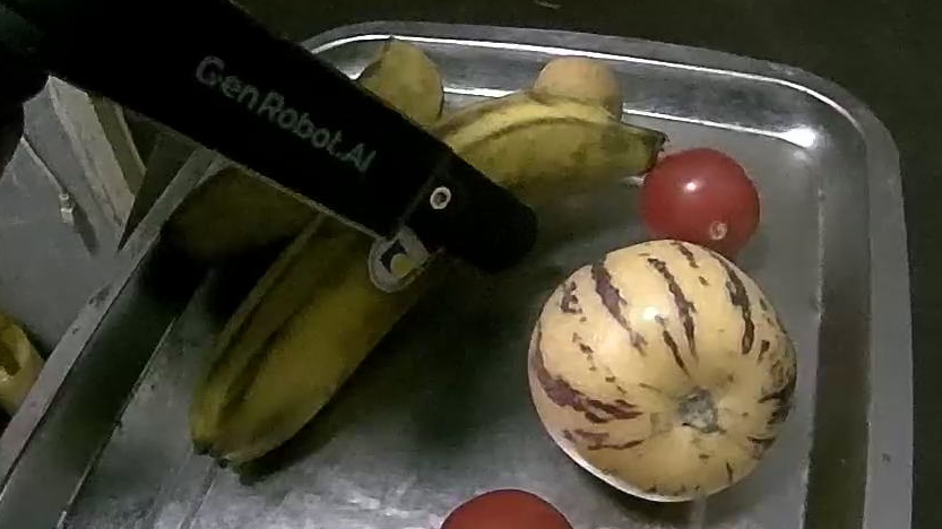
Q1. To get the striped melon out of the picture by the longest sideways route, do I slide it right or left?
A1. Left

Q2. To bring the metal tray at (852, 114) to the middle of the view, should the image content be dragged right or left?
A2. Left

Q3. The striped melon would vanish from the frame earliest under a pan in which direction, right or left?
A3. Left

